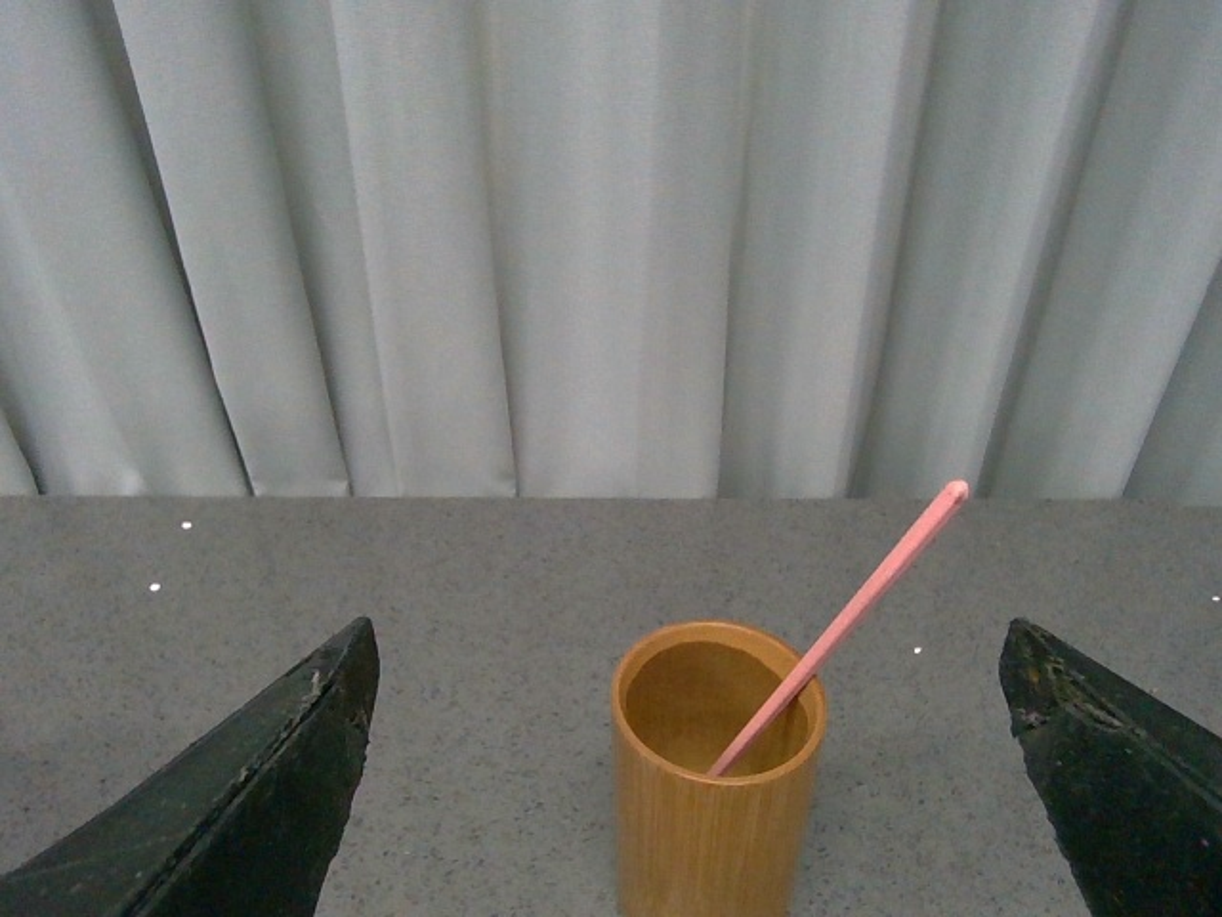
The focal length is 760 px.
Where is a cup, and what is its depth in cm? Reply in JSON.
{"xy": [711, 845], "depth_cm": 26.9}
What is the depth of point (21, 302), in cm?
56.5
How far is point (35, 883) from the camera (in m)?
0.059
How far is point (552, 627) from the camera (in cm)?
50.3
